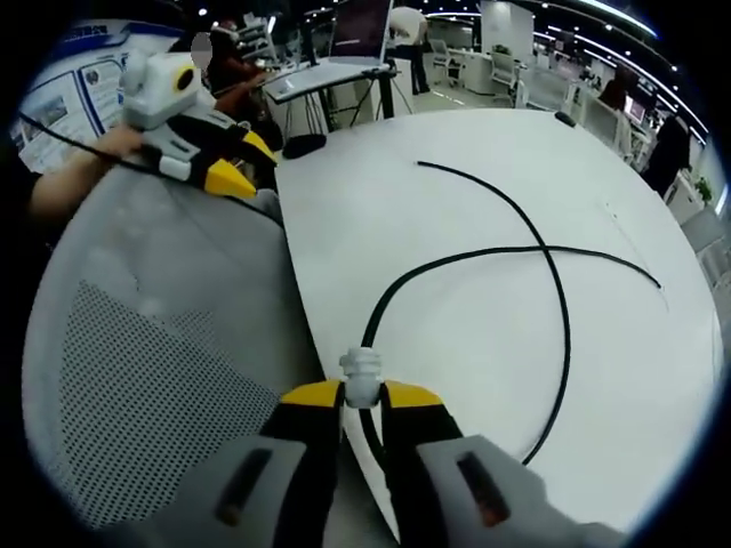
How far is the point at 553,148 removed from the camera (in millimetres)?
411

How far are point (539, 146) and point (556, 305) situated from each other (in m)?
0.46

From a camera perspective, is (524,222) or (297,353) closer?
(297,353)

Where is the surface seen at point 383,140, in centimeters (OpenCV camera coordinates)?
(3.7, -28.3, 44.7)

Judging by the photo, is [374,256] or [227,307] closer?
[227,307]

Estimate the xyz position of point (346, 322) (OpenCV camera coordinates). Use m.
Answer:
(-0.019, 0.047, 0.243)

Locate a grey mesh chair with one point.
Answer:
(138, 344)

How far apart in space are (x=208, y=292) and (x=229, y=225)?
0.09 meters

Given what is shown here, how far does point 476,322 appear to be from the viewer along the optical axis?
0.22 metres

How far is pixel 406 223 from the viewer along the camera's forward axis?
1.011 ft

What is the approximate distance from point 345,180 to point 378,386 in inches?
13.51

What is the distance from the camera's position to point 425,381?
20.1 centimetres

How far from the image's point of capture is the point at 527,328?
0.690 ft

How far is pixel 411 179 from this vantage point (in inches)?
14.11

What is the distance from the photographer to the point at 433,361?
210 millimetres

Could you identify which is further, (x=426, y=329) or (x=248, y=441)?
(x=426, y=329)

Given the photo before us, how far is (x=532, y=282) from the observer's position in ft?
0.78

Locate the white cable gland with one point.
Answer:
(362, 375)

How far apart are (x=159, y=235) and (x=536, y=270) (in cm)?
40.2
